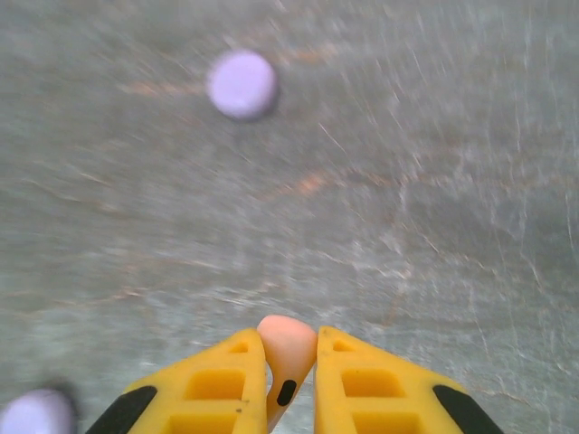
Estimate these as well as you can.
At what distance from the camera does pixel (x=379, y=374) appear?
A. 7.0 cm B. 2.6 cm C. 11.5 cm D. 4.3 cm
A.
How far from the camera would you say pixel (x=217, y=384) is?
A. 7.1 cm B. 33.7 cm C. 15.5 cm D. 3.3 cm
A.
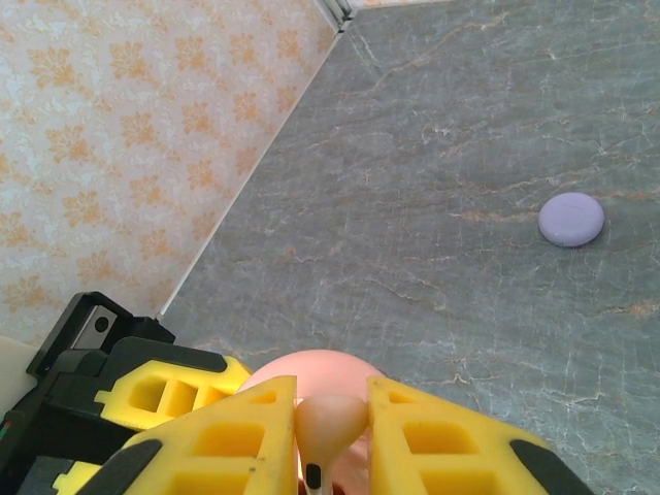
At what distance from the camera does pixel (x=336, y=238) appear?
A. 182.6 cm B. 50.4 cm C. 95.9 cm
B.
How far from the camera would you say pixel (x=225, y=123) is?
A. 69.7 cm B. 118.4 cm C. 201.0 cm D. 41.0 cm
A.
